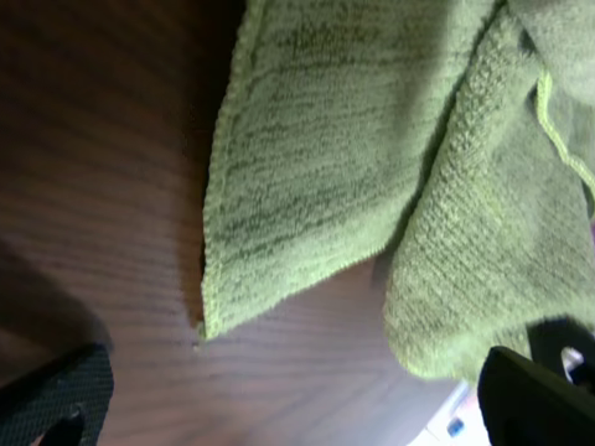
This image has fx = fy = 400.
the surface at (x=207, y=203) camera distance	9 cm
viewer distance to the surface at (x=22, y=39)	6 cm
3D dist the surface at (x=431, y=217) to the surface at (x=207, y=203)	9 cm
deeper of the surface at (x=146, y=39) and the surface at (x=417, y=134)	The surface at (x=417, y=134)
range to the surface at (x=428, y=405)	66 cm
